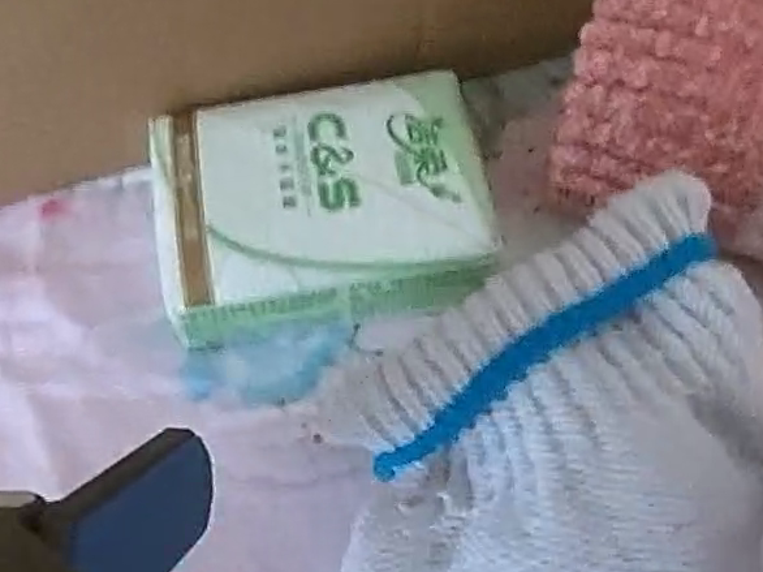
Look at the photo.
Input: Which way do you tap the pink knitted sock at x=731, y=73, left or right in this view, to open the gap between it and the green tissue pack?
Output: right
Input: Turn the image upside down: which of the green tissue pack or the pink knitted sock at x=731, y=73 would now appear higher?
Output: the green tissue pack
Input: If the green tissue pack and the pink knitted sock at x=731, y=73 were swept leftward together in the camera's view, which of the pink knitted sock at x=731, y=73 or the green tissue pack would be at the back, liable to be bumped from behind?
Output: the pink knitted sock
